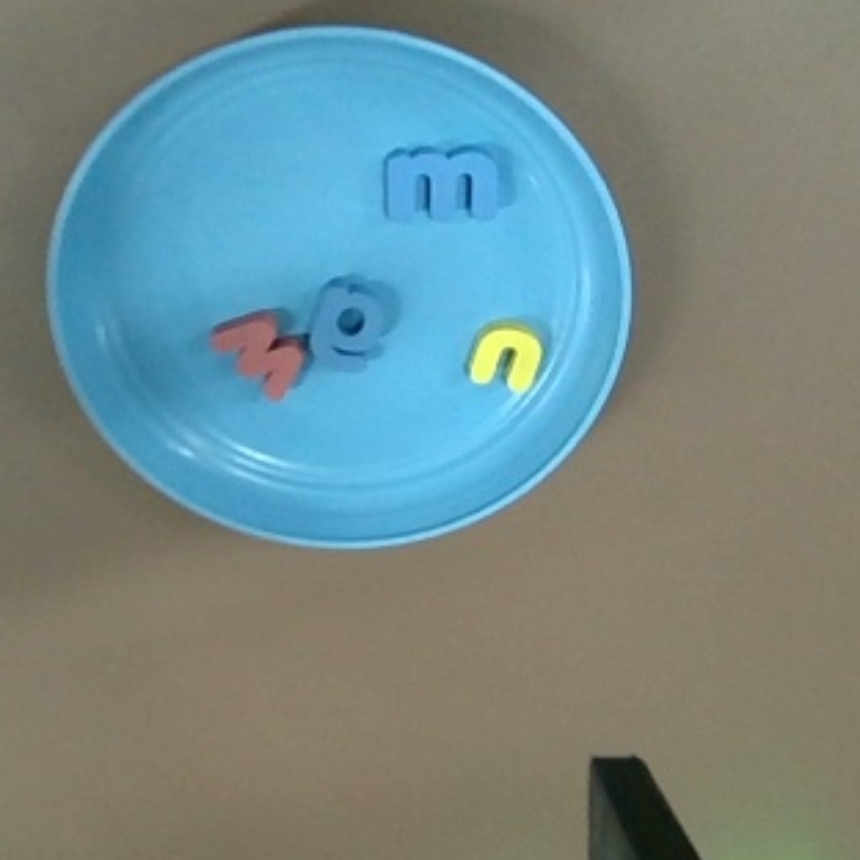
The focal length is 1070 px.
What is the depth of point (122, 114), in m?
0.328
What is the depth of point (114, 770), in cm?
53.0
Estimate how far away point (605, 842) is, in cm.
14.1
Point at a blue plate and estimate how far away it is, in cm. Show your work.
Position in the image: (241, 188)
Endpoints: (48, 288), (632, 288)
Size in the image = 632 - 48 = 584 px
True size: about 19.5 cm
Distance = focal length * true size / size in the image = 1070 * 19.5 / 584 = 35.7 cm
